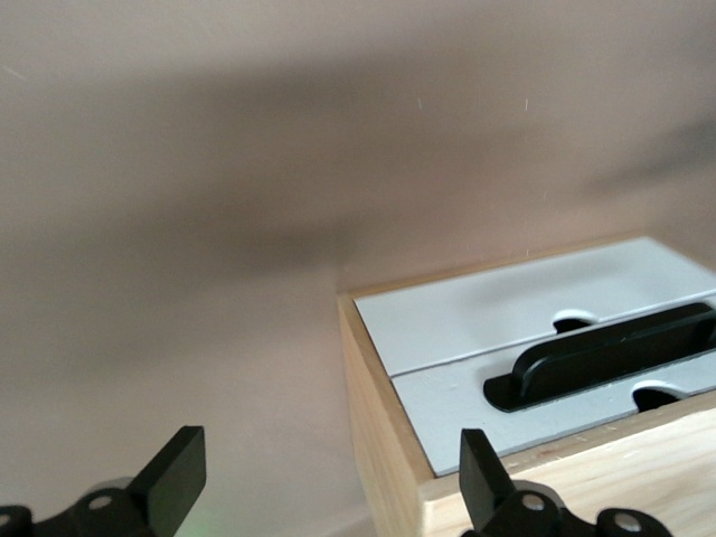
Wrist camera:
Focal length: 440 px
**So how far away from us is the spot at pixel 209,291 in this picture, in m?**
About 0.365 m.

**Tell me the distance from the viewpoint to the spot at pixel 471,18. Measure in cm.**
About 31.5 cm.

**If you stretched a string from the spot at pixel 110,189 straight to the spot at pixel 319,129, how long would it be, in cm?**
My estimate is 15.5 cm.

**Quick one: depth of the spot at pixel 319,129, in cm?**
About 32.4 cm from the camera.

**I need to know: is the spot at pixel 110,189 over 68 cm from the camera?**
no

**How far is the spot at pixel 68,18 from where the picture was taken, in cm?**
About 25.0 cm.

